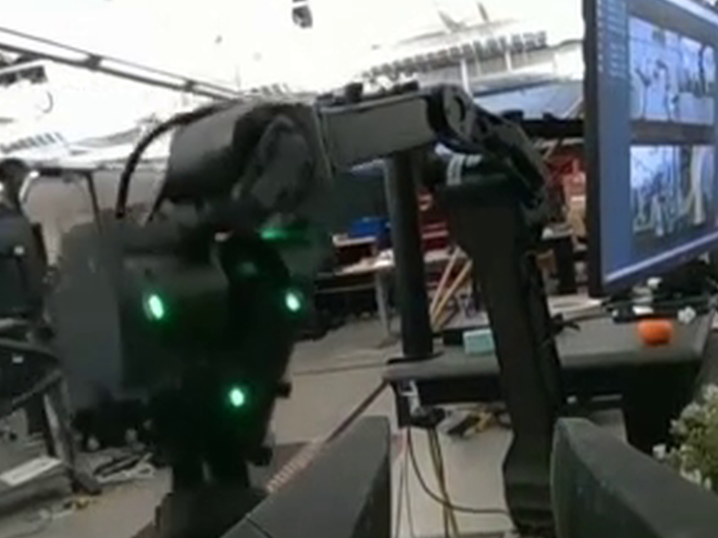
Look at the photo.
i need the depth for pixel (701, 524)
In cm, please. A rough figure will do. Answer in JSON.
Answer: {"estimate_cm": 7}
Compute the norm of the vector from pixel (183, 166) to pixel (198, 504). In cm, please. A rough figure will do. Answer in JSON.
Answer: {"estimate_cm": 17}
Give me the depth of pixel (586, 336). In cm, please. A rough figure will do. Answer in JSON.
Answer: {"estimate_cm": 117}
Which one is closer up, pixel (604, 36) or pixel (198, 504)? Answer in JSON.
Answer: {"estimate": "pixel (198, 504)"}
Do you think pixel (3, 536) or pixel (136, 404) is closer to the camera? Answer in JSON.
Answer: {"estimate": "pixel (136, 404)"}
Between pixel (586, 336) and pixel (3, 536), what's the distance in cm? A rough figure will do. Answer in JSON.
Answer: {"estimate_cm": 335}
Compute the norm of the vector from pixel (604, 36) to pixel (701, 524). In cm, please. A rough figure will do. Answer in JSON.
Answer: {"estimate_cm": 95}
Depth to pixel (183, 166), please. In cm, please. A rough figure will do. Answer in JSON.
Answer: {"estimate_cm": 43}
